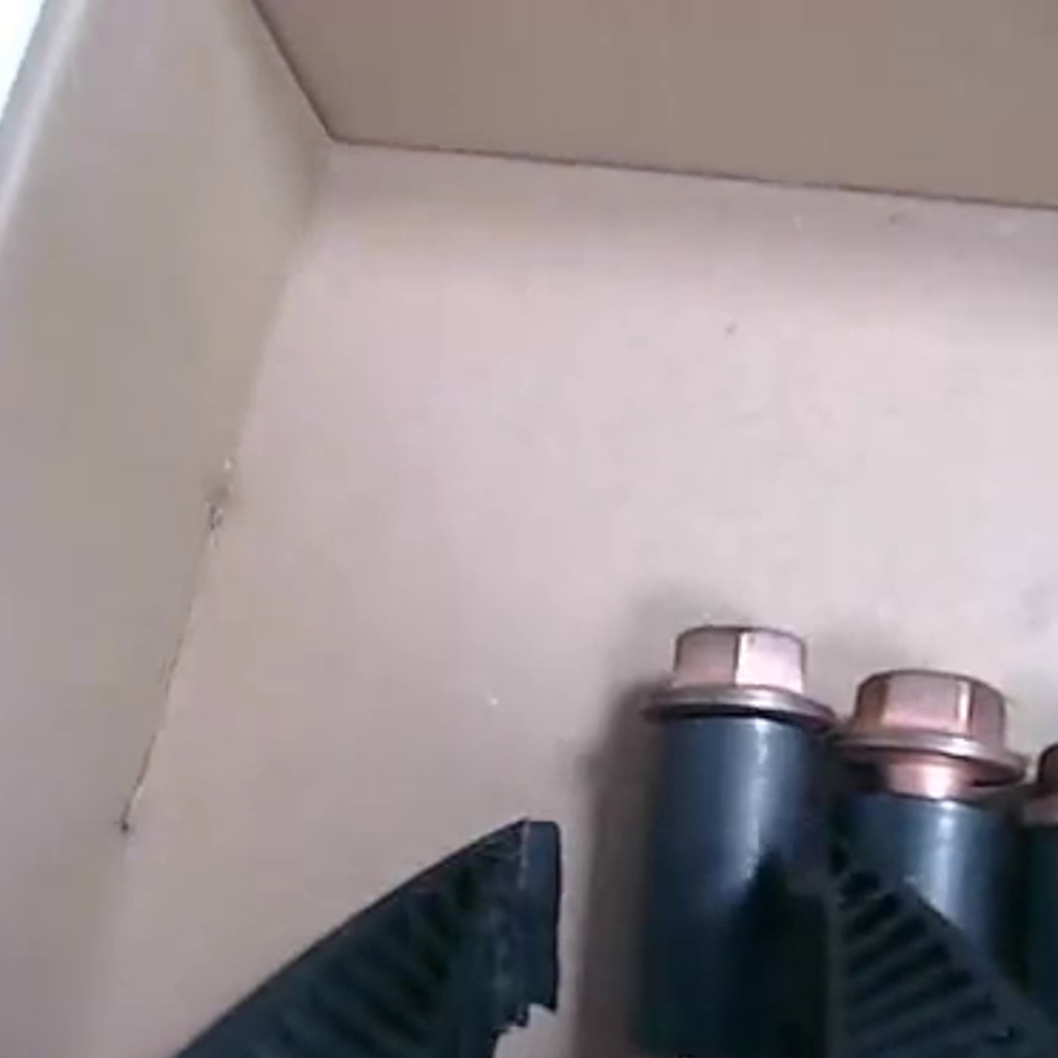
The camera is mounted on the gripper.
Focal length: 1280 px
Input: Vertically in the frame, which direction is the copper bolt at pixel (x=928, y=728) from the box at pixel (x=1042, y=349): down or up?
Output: Down
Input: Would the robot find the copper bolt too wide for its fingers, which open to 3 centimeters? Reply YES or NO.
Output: NO
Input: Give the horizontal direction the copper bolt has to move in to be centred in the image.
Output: Left
